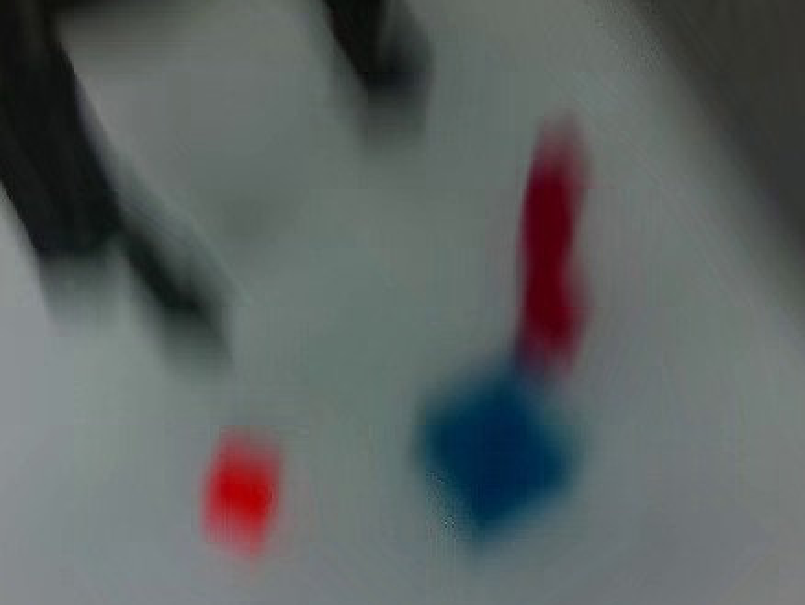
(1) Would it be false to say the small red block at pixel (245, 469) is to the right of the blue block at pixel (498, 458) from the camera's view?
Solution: yes
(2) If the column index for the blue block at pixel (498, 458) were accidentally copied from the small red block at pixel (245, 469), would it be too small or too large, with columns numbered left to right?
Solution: too small
